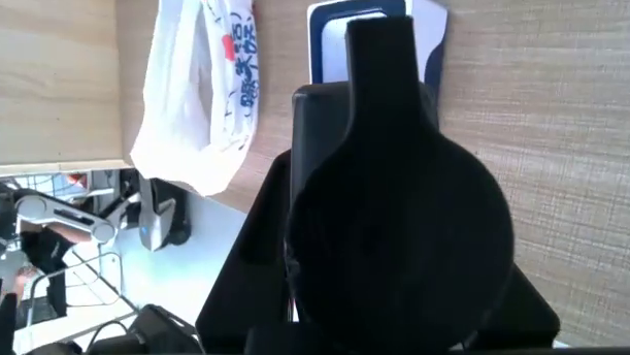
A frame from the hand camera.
Out of the spot at pixel 592,102 and the spot at pixel 277,122, the one further from the camera is the spot at pixel 277,122.
The additional distance from the camera to the spot at pixel 564,299, beyond the spot at pixel 317,100, is 15.3 cm.
The spot at pixel 610,150 has a depth from the camera of 21.4 cm.
In this photo, of the spot at pixel 209,215 and the spot at pixel 72,77, the more distant one is the spot at pixel 209,215.
Going straight from the spot at pixel 564,299 to the spot at pixel 209,215 covers 181.4 cm.
The distance from the spot at pixel 277,122 to the spot at pixel 610,150 is 31.7 cm.
The 3D distance between the spot at pixel 317,100 and the spot at pixel 592,102 comes to 22.9 cm.
